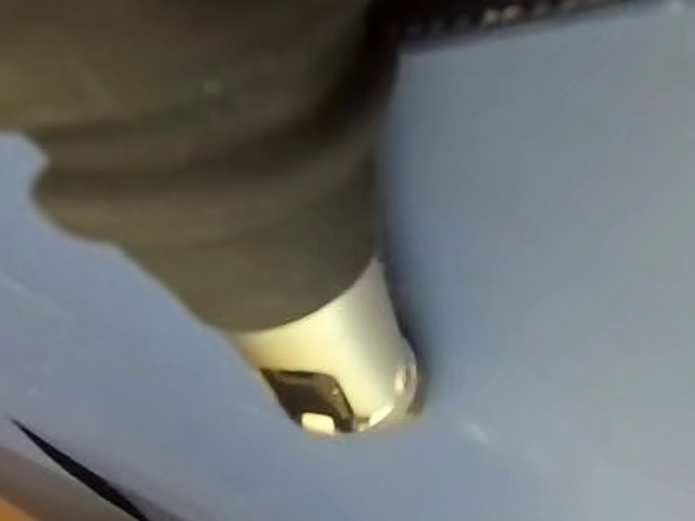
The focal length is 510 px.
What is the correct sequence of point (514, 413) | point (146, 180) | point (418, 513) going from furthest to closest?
1. point (418, 513)
2. point (514, 413)
3. point (146, 180)

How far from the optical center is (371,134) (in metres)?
0.066

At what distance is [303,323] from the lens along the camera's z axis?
0.256 ft

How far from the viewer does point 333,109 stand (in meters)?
0.063

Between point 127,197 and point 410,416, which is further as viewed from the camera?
point 410,416

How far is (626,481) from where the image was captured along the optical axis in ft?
0.302

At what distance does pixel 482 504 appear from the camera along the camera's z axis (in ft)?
0.380

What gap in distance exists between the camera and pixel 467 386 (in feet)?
0.299

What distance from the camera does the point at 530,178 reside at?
0.064 meters

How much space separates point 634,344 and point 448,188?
0.128 ft

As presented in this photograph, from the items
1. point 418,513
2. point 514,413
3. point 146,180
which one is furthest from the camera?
point 418,513

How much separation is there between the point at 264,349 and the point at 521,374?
4.3cm

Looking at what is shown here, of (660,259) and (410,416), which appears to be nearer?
(660,259)

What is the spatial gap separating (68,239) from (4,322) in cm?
7.0

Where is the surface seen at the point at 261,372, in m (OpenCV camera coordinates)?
(-0.014, 0.019, 0.089)

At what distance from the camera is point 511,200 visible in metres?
0.067

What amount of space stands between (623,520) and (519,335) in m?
0.053

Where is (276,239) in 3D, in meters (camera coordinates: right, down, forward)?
(-0.009, -0.003, 0.069)

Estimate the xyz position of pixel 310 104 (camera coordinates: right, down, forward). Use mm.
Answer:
(-4, -19, 61)

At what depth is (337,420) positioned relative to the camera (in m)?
0.090

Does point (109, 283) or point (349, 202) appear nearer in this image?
point (349, 202)

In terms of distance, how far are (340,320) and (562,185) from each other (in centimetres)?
3.8

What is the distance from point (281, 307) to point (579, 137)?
4.6 centimetres
